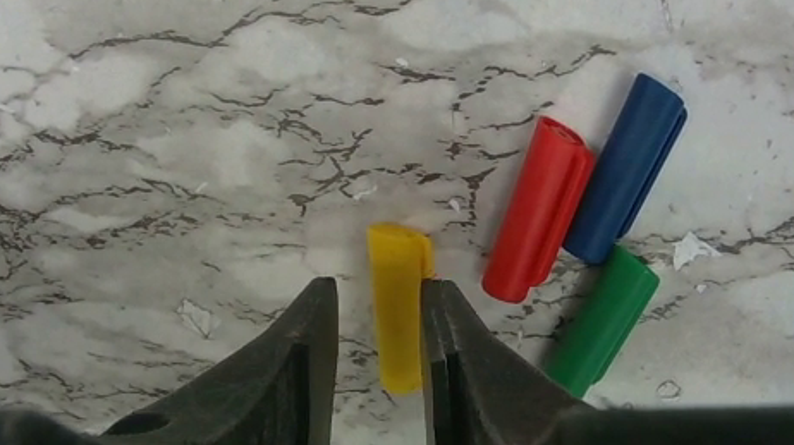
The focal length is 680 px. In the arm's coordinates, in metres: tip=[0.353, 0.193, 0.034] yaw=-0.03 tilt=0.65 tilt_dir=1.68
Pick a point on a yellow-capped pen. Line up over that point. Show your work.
Yellow-capped pen: at (401, 255)
Going straight down, the gripper lands at: (385, 272)
Gap right in the image ≈ 0.003 m
Gap up in the image ≈ 0.005 m
Image right, in the arm's axes = (cos(yaw), sin(yaw)) = (cos(-0.03), sin(-0.03)) = (1.000, -0.030)
Image up, in the arm's axes = (-sin(yaw), cos(yaw)) = (0.030, 1.000)
Move = gap right × image right + gap up × image up = 0.003 × (1.000, -0.030) + 0.005 × (0.030, 1.000) = (0.003, 0.005) m
Goal = tip + move = (0.353, 0.193) + (0.003, 0.005) = (0.356, 0.198) m
Length of the move = √(0.003² + 0.005²) = 0.006 m
Lined up to begin with (within 0.02 m)? 0.006 < 0.02, so yes
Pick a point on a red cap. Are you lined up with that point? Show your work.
Red cap: at (557, 165)
Going straight down, the gripper lands at: (385, 272)
Gap right in the image ≈ 0.037 m
Gap up in the image ≈ 0.028 m
Image right, in the arm's axes = (cos(yaw), sin(yaw)) = (cos(-0.03), sin(-0.03)) = (1.000, -0.030)
Image up, in the arm's axes = (-sin(yaw), cos(yaw)) = (0.030, 1.000)
Move = gap right × image right + gap up × image up = 0.037 × (1.000, -0.030) + 0.028 × (0.030, 1.000) = (0.038, 0.027) m
Goal = tip + move = (0.353, 0.193) + (0.038, 0.027) = (0.391, 0.220) m
Length of the move = √(0.038² + 0.027²) = 0.047 m
Lined up (within 0.02 m)? 0.047 ≥ 0.02, so no
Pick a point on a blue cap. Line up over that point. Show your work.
Blue cap: at (650, 122)
Going straight down, the gripper lands at: (385, 272)
Gap right in the image ≈ 0.056 m
Gap up in the image ≈ 0.038 m
Image right, in the arm's axes = (cos(yaw), sin(yaw)) = (cos(-0.03), sin(-0.03)) = (1.000, -0.030)
Image up, in the arm's axes = (-sin(yaw), cos(yaw)) = (0.030, 1.000)
Move = gap right × image right + gap up × image up = 0.056 × (1.000, -0.030) + 0.038 × (0.030, 1.000) = (0.057, 0.036) m
Goal = tip + move = (0.353, 0.193) + (0.057, 0.036) = (0.410, 0.229) m
Length of the move = √(0.057² + 0.036²) = 0.067 m
Lined up to begin with (within 0.02 m)? 0.067 ≥ 0.02, so no
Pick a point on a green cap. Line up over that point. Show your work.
Green cap: at (597, 334)
Going straight down, the gripper lands at: (385, 272)
Gap right in the image ≈ 0.049 m
Gap up in the image ≈ -0.013 m
Image right, in the arm's axes = (cos(yaw), sin(yaw)) = (cos(-0.03), sin(-0.03)) = (1.000, -0.030)
Image up, in the arm's axes = (-sin(yaw), cos(yaw)) = (0.030, 1.000)
Move = gap right × image right + gap up × image up = 0.049 × (1.000, -0.030) + (-0.013) × (0.030, 1.000) = (0.049, -0.014) m
Goal = tip + move = (0.353, 0.193) + (0.049, -0.014) = (0.402, 0.179) m
Length of the move = √(0.049² + (-0.014)²) = 0.051 m
Lined up to begin with (within 0.02 m)? 0.051 ≥ 0.02, so no
